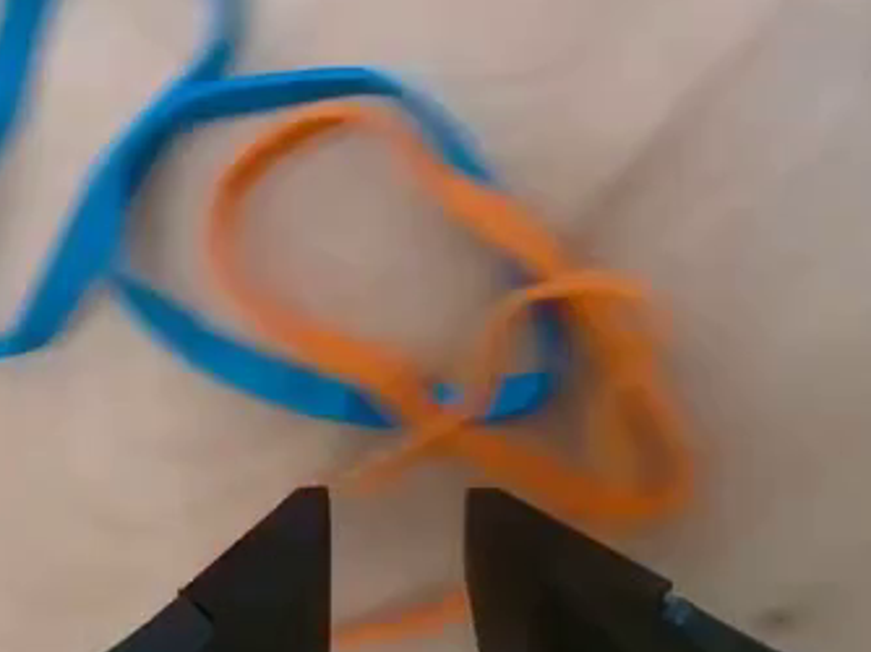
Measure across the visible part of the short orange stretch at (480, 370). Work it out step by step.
Physical span ≈ 7.5 cm
Edges: (217, 188), (678, 507)
Apparent span = √((678 − 217)² + (507 − 188)²) = 561 px
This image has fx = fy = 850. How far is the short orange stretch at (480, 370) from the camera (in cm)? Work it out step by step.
Distance = focal length × physical span / apparent span = 850 × 7.5 / 561 = 11.4 cm
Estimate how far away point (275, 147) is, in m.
0.114
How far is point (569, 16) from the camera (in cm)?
10.6
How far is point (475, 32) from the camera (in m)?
0.108
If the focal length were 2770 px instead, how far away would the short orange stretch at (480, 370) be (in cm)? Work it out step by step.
Distance = focal length × physical span / apparent span = 2770 × 7.5 / 561 = 37.0 cm
